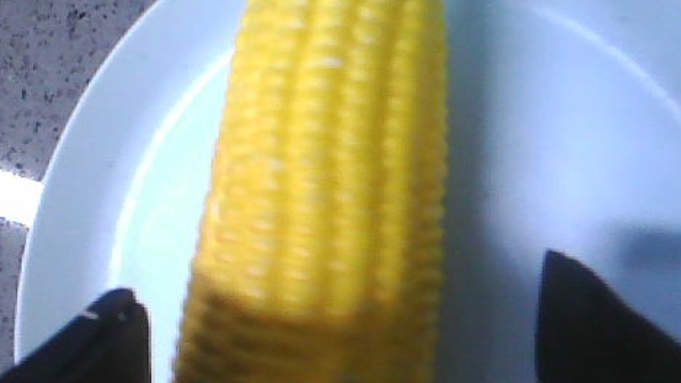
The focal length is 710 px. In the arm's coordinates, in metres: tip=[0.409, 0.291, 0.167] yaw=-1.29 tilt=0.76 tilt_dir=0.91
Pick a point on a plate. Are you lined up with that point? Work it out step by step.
Plate: pixel (626, 134)
Spot straight below the gripper: (351, 335)
Offset right in the picture ~ 0.039 m
Offset up in the picture ~ 0.035 m
Picture right, in the arm's axes = (cos(yaw), sin(yaw)) = (cos(-1.29), sin(-1.29)) = (0.277, -0.961)
Picture up, in the arm's axes = (-sin(yaw), cos(yaw)) = (0.961, 0.277)
Move = offset right * picture right + offset up * picture up = 0.039 * (0.277, -0.961) + 0.035 * (0.961, 0.277) = (0.044, -0.028) m
New position = tip + move = (0.409, 0.291) + (0.044, -0.028) = (0.453, 0.263) m
Length of the move = sqrt(0.044**2 + (-0.028)**2) = 0.052 m
Lined up (within 0.02 m)? 0.052 >= 0.02, so no
